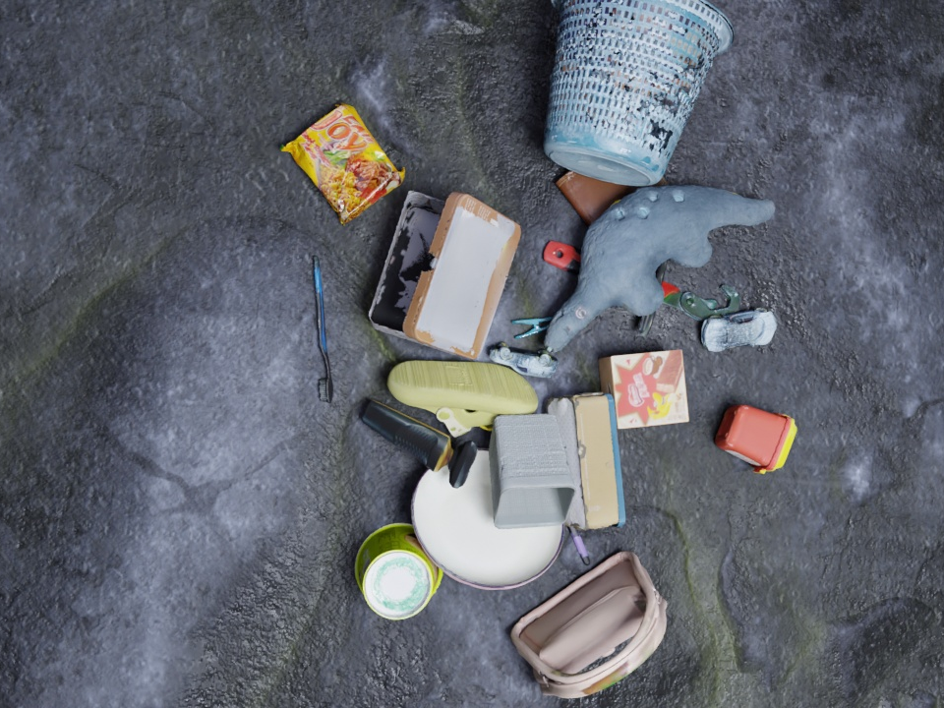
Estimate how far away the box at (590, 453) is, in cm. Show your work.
Opposite edges: (578, 394), (597, 528)
Real size ≈ 17.1 cm
Size in the image = √((597 − 578)² + (528 − 394)²) = 135 px
Focal length ≈ 900 px
Depth = focal length × real size ÷ size in the image = 900 × 17.1 ÷ 135 = 114.0 cm
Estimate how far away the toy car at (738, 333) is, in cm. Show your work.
Opposite edges: (700, 335), (777, 325)
Real size ≈ 10.3 cm
Size in the image = √((777 − 700)² + (335 − 325)²) = 78 px
Depth = focal length × real size ÷ size in the image = 900 × 10.3 ÷ 78 = 118.8 cm
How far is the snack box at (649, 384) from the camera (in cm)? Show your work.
Opposite edges: (601, 389), (685, 381)
Real size ≈ 10.9 cm
Size in the image = √((685 − 601)² + (389 − 381)²) = 84 px
Depth = focal length × real size ÷ size in the image = 900 × 10.9 ÷ 84 = 116.8 cm
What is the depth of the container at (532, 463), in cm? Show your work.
Opposite edges: (532, 414), (532, 527)
Real size ≈ 13.7 cm
Size in the image = 527 − 414 = 113 px
Depth = focal length × real size ÷ size in the image = 900 × 13.7 ÷ 113 = 109.1 cm
